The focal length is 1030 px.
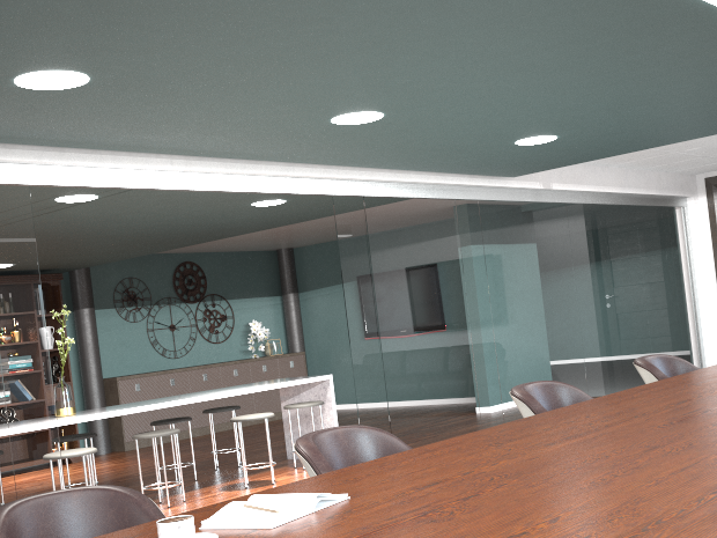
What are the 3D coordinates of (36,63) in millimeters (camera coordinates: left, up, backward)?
(1032, 659, -3401)

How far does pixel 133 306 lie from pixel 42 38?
9.27m

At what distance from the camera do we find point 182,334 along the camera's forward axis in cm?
1268

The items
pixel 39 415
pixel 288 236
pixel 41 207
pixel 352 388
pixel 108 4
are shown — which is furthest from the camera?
pixel 352 388

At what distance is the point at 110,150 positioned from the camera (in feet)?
16.4

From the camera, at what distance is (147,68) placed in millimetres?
3606

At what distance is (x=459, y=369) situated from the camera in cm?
702

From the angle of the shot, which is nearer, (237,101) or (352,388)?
(237,101)

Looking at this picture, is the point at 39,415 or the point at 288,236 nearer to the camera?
the point at 39,415

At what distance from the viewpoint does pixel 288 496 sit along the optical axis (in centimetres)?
212

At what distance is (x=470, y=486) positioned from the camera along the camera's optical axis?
2.14m

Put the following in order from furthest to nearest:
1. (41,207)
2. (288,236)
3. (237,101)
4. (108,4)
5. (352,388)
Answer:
(352,388)
(288,236)
(41,207)
(237,101)
(108,4)

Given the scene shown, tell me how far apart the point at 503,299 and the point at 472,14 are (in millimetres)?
4360

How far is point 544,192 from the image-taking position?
26.6ft

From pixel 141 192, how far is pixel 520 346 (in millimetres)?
3024

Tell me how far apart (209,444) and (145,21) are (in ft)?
27.4

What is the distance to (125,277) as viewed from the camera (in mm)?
12169

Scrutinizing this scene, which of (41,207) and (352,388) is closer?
(41,207)

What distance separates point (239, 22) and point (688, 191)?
7.79 m

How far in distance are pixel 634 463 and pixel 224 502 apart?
92 centimetres

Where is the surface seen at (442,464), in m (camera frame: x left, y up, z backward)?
(-0.21, -0.48, -2.51)

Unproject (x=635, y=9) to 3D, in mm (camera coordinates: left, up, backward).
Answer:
(-945, 883, -3501)

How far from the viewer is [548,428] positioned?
2.97m
